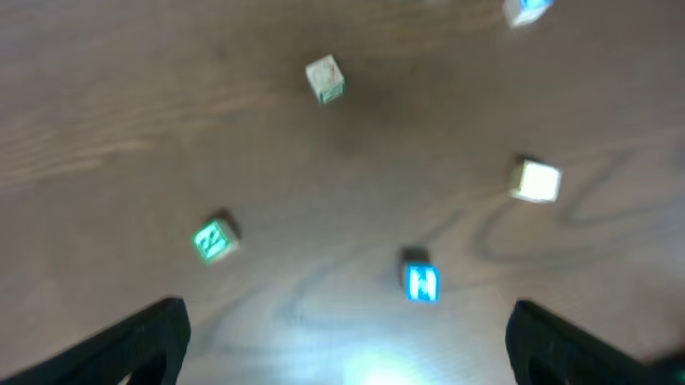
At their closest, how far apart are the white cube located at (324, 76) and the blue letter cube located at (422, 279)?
about 18.4 centimeters
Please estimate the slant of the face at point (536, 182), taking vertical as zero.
about 89 deg
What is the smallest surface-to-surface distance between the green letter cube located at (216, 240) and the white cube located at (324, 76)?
about 15.6 centimeters
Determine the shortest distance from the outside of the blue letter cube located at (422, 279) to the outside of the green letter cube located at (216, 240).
about 16.5 centimeters
